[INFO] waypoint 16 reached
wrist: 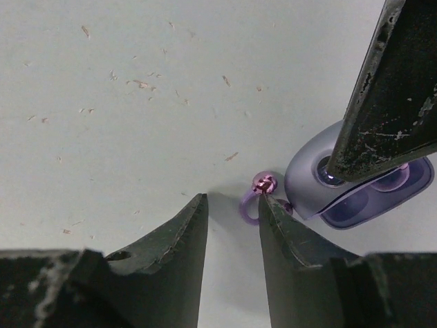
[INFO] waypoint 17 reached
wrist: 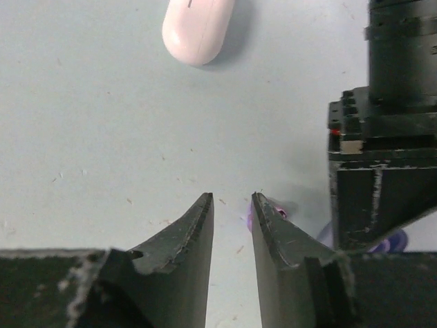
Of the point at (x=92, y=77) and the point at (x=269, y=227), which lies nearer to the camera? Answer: The point at (x=269, y=227)
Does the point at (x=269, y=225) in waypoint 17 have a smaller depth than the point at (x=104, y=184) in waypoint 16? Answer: Yes
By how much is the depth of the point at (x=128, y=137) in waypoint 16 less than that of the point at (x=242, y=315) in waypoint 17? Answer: 7.7 centimetres
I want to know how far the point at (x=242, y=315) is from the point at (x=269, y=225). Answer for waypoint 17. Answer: 14.4 centimetres
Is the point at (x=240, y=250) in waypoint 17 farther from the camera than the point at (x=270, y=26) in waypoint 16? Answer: Yes
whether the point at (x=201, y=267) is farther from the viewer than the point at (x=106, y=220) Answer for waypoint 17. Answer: No
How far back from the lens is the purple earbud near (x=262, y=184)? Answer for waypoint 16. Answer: 15.9 centimetres
